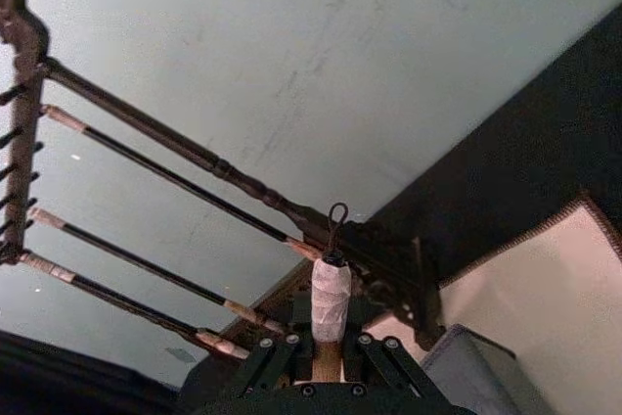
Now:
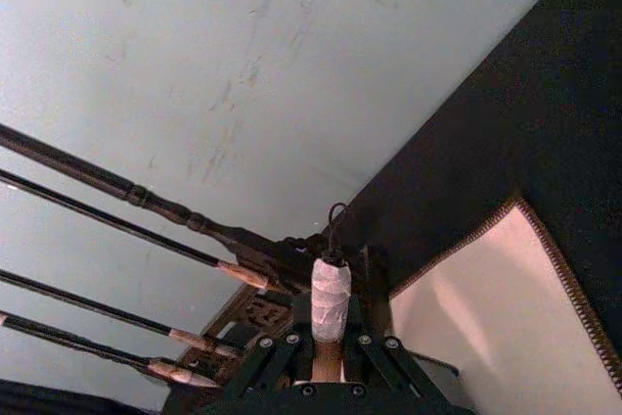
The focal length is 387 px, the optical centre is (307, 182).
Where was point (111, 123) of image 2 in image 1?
[178, 103]
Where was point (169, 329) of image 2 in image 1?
[224, 300]
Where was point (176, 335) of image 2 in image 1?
[230, 306]
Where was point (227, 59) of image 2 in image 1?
[297, 49]
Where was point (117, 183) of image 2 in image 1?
[207, 157]
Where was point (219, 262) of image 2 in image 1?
[287, 238]
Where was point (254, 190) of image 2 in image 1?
[305, 177]
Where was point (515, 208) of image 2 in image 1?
[582, 208]
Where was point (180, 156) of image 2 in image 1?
[238, 139]
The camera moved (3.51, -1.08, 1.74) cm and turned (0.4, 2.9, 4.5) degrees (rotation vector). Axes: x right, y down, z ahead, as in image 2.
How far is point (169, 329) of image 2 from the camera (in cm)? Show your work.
In image 1: (224, 300)
Lens distortion: small
With the camera's turn undone = (224, 300) rotated by (-0.4, -2.9, -4.5) degrees = (213, 311)
Parallax in x = 213 − 169 = 44 px
Pixels from centre = 213 − 307 = -94 px
Depth = (focal length × move right − pixels from centre × move ahead) / parallax = (387 × 3.51 − (-94) × 1.74) / 44 = (1358.37 − (-163.56)) / 44 = 1521.93 / 44 = 34.6 cm
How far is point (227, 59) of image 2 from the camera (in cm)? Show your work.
In image 1: (297, 49)
Lens distortion: small
With the camera's turn undone = (297, 49) rotated by (-0.4, -2.9, -4.5) degrees = (267, 54)
Parallax in x = 267 − 227 = 40 px
Pixels from centre = 267 − 307 = -40 px
Depth = (focal length × move right − pixels from centre × move ahead) / parallax = (387 × 3.51 − (-40) × 1.74) / 40 = (1358.37 − (-69.6)) / 40 = 1427.97 / 40 = 35.7 cm
